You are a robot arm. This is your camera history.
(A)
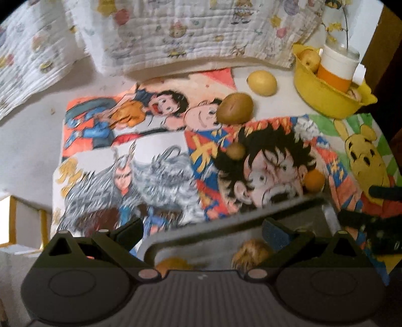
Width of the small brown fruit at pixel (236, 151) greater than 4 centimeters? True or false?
False

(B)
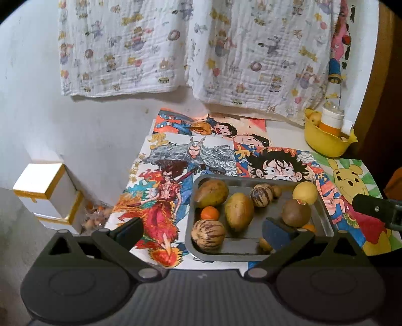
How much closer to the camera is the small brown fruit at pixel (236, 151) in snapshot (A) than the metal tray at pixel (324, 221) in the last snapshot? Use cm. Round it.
6

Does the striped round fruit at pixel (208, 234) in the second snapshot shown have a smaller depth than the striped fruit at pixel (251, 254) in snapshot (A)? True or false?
False

